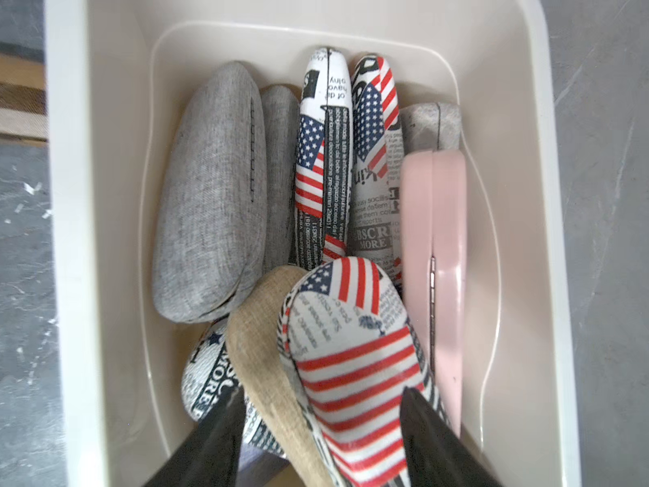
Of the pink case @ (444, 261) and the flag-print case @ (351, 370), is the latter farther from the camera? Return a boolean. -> False
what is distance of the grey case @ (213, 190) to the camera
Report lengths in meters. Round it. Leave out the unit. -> 0.12
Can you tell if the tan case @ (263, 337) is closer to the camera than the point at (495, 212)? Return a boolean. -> True
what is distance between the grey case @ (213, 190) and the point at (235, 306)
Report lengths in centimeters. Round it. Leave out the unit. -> 5
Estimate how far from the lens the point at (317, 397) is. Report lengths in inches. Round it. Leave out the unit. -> 4
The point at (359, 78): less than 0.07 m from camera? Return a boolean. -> False
